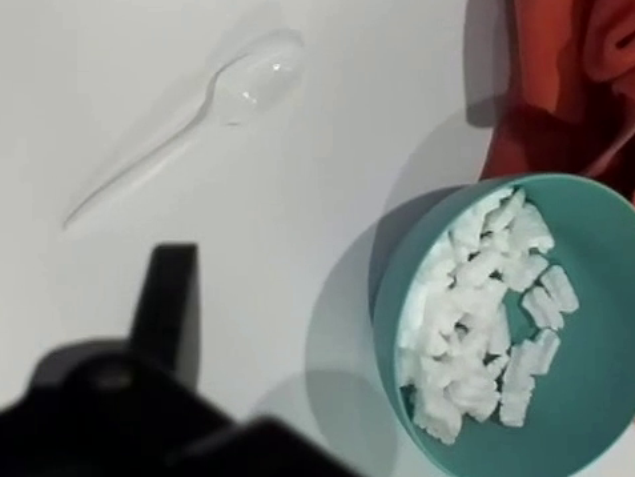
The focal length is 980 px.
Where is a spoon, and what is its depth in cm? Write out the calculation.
Position in the image: (253, 79)
Edge pixels: (63, 228), (302, 43)
Span in the image = sqrt((302 - 63)^2 + (228 - 43)^2) = 302 px
Physical span: about 15.4 cm
Distance from the camera = focal length * physical span / span in the image = 980 * 15.4 / 302 = 50.0 cm
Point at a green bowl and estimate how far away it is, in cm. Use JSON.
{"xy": [591, 392], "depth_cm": 55.9}
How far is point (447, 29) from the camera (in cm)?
54.1
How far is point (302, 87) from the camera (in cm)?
51.2
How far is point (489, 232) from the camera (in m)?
0.541
